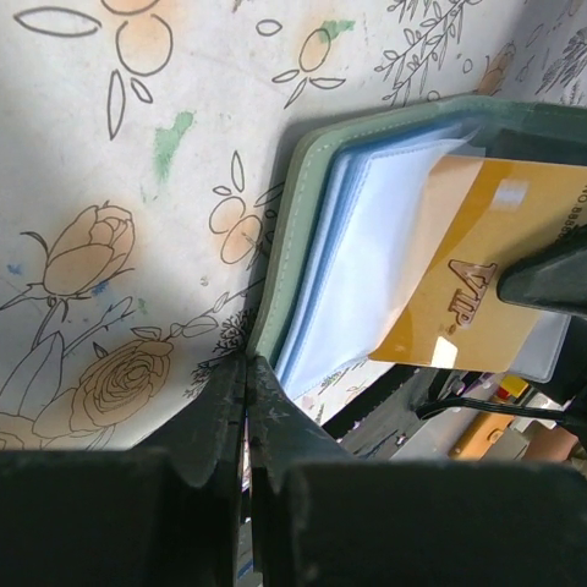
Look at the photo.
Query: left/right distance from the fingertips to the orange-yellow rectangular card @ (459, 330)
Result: 7.7 cm to the right
